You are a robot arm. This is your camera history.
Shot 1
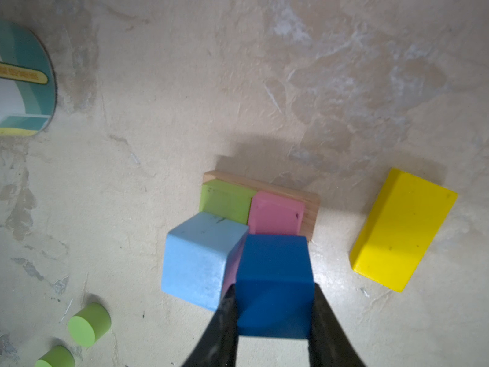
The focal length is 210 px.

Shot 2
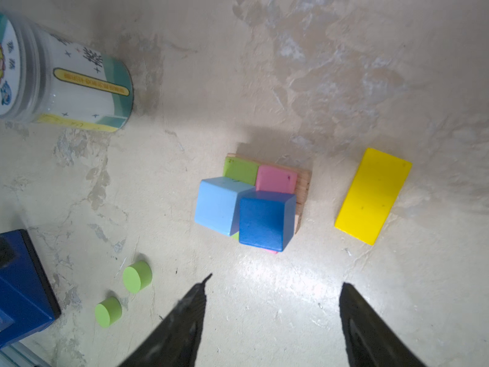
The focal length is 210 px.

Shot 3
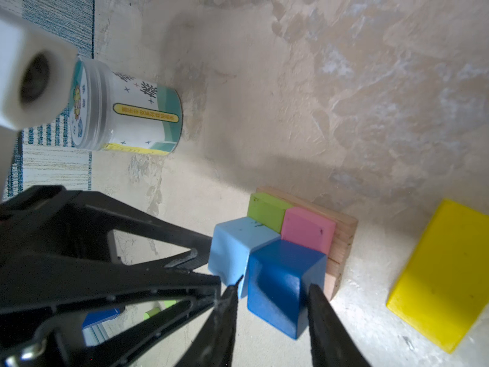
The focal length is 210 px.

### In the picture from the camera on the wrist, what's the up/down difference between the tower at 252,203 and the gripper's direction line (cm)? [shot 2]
1.8cm up

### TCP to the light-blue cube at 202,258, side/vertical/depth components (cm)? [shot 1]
3.0cm left; 1.9cm up; 0.4cm forward

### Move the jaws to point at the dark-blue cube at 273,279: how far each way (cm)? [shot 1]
0.1cm right; 2.1cm up

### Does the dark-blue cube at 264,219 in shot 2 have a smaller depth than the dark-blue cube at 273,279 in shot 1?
no

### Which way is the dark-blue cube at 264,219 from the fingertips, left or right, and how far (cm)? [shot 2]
0.4cm left

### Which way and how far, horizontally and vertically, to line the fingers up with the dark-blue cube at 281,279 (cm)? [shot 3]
0.5cm right; 0.7cm up

